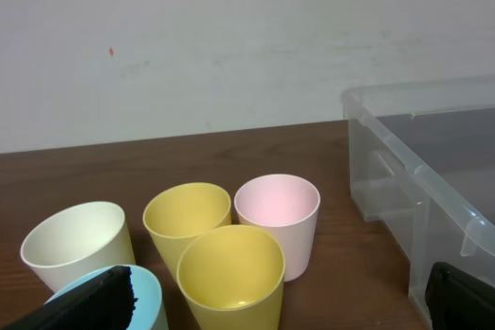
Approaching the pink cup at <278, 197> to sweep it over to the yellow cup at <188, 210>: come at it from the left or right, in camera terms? right
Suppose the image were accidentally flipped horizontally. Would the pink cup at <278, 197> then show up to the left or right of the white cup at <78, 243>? left
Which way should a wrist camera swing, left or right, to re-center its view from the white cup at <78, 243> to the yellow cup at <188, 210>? right
